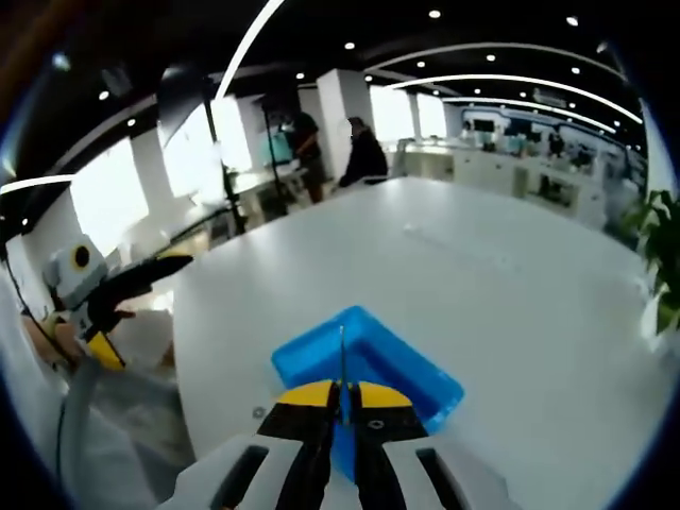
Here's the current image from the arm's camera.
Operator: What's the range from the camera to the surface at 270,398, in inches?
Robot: The depth is 9.2 in.
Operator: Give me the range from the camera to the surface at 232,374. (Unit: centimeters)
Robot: About 26.7 cm.
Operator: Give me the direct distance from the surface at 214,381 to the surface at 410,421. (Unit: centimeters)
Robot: Around 30.3 cm, point to point.
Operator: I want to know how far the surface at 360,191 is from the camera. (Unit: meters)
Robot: Depth: 0.934 m.
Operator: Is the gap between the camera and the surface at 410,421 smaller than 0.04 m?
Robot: no
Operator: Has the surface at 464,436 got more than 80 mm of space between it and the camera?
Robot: yes
